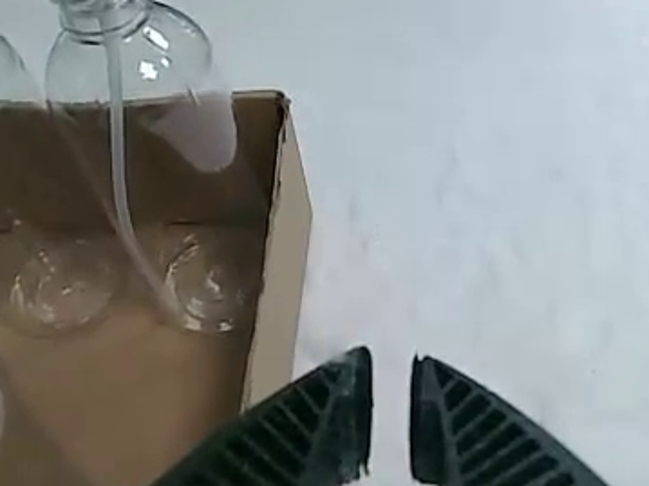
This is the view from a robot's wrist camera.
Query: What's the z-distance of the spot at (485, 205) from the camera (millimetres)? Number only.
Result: 326
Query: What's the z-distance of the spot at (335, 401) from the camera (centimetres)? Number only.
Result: 12.5
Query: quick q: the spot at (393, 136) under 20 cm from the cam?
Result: No
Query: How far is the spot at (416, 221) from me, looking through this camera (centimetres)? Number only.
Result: 32.4
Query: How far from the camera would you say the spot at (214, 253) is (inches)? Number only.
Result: 12.0
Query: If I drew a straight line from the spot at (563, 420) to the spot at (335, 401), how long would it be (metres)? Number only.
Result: 0.138
